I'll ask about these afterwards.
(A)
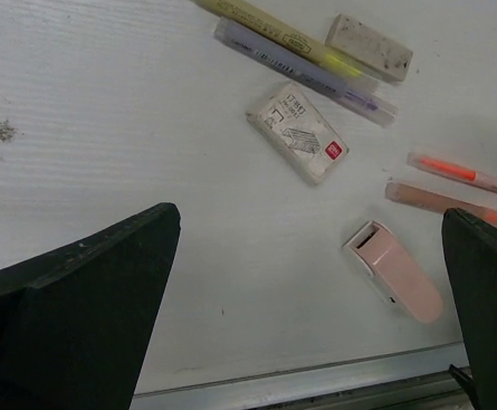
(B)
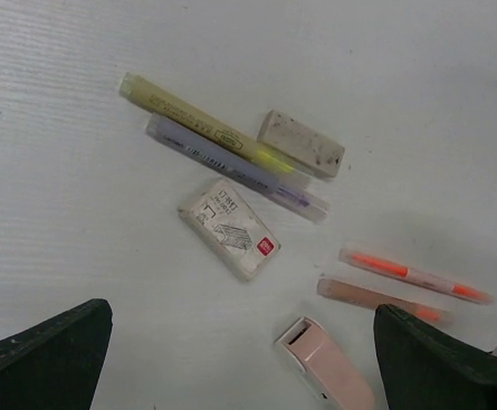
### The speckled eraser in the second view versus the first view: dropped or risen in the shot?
dropped

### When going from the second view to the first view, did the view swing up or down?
down

